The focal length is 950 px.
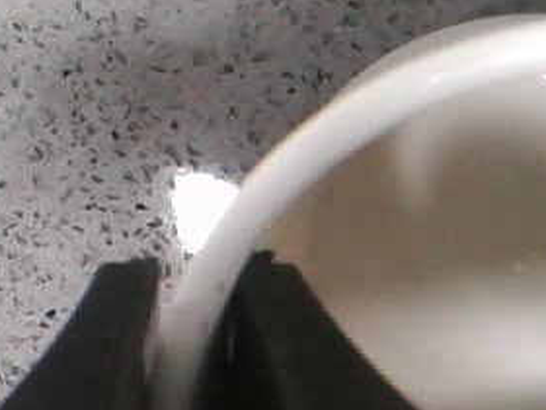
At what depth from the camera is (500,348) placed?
18.0cm

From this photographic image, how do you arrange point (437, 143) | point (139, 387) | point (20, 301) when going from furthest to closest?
point (20, 301) → point (437, 143) → point (139, 387)

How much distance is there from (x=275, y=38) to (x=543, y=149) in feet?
0.168

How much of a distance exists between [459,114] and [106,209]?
7.2 centimetres

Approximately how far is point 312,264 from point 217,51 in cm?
4.4

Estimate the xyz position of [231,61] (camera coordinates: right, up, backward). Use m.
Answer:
(-0.008, 0.027, -0.181)

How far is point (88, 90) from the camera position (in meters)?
0.187

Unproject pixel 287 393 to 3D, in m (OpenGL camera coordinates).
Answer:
(0.001, -0.016, -0.087)

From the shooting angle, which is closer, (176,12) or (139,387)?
(139,387)

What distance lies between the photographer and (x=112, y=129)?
0.188 m

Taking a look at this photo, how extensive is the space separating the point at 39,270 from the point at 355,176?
6.9 cm

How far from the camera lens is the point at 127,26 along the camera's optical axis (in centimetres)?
18.3

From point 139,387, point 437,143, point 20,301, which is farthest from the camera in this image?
point 20,301

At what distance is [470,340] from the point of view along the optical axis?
181mm

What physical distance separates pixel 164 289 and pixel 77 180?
28mm

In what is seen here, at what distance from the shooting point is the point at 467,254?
17.9 centimetres

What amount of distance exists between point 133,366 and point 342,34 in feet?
0.321

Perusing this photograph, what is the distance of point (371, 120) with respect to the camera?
0.324ft

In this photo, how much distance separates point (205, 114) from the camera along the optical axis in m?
0.184

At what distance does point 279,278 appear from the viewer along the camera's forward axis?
4.43 inches

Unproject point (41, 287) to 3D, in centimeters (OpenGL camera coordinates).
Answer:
(-4.8, -1.7, -19.8)

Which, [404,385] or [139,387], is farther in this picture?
[404,385]

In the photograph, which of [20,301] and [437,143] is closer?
[437,143]
